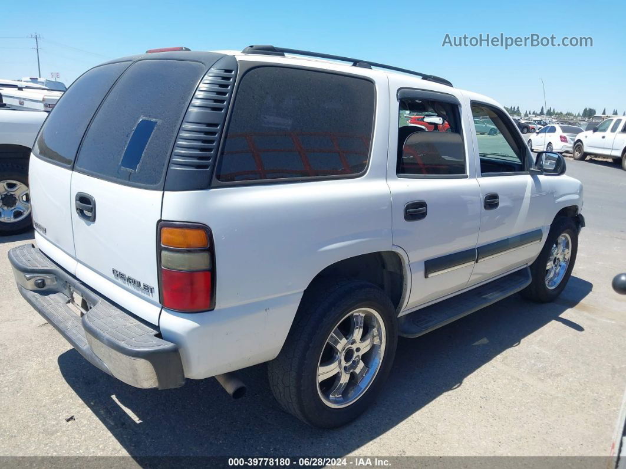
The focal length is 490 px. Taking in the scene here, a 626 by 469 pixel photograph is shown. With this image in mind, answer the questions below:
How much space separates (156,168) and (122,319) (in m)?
0.74

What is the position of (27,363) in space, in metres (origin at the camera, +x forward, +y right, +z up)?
(3.36, -1.97, -0.88)

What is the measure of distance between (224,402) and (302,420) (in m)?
0.63

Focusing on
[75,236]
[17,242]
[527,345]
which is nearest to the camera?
[75,236]

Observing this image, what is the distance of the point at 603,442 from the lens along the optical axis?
290 centimetres

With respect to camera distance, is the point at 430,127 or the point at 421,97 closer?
the point at 421,97

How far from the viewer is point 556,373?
143 inches

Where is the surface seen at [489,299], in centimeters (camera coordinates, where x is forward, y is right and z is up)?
(388, 141, -52)

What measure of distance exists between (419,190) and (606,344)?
2.46 metres

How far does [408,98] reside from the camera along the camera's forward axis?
3.12m

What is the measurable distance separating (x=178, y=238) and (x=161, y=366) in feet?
1.83

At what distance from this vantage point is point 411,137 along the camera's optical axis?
321 centimetres

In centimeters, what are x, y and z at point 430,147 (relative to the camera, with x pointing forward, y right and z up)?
(332, 80, 59)

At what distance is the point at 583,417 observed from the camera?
3.12 m

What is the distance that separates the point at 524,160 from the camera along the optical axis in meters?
4.23

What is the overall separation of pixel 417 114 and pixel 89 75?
2.40 meters

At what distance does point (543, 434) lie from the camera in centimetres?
293

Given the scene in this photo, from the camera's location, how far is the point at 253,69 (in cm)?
236

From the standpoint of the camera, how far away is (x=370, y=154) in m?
2.83

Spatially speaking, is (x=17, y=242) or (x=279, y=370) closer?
(x=279, y=370)

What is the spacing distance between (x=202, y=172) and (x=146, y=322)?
760 millimetres

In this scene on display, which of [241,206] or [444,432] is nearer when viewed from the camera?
[241,206]

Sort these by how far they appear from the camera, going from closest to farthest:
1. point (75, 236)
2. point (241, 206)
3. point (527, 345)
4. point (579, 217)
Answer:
point (241, 206) → point (75, 236) → point (527, 345) → point (579, 217)
